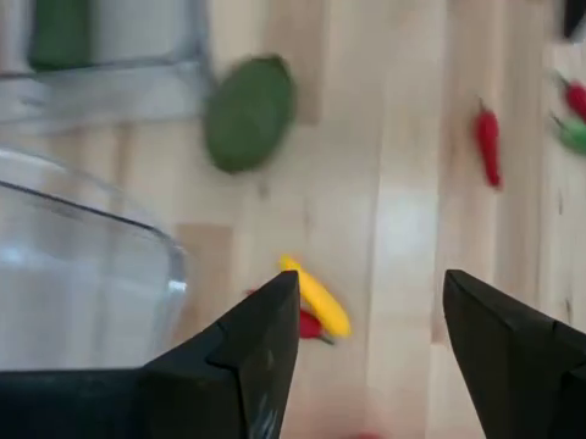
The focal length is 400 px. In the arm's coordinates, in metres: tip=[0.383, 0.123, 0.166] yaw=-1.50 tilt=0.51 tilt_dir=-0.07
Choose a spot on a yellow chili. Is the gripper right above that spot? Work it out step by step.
Yellow chili: at (314, 299)
Where the gripper would land: (333, 284)
Gap right in the image: about -0.014 m
Gap up in the image: about -0.009 m
Image right, in the arm's axes = (cos(yaw), sin(yaw)) = (cos(-1.50), sin(-1.50)) = (0.071, -0.997)
Image up, in the arm's axes = (-sin(yaw), cos(yaw)) = (0.997, 0.071)
Move = gap right * image right + gap up * image up = -0.014 * (0.071, -0.997) + (-0.009) * (0.997, 0.071) = (-0.010, 0.013) m
Target = tip + move = (0.383, 0.123) + (-0.010, 0.013) = (0.373, 0.136) m
Length of the move = sqrt((-0.010)^2 + 0.013^2) = 0.016 m
Lined up (within 0.02 m)? 0.016 < 0.02, so yes
